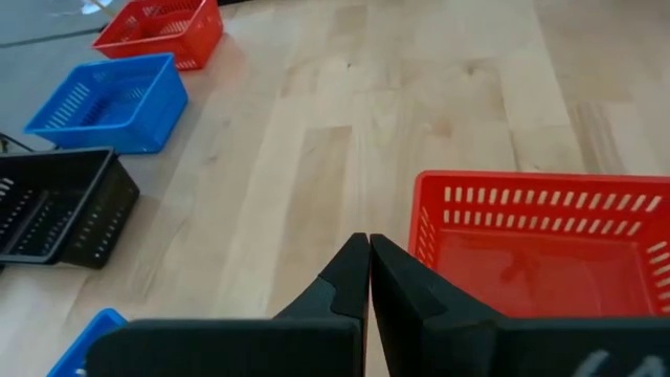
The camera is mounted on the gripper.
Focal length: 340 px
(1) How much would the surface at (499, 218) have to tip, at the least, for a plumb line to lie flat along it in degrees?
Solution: About 11 degrees.
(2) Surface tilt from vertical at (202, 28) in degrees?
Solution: About 10 degrees.
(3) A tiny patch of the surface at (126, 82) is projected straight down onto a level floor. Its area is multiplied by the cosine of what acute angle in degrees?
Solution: About 82 degrees.
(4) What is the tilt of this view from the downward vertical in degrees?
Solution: About 36 degrees.
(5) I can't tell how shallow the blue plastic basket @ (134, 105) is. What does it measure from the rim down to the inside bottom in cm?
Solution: About 5 centimeters.
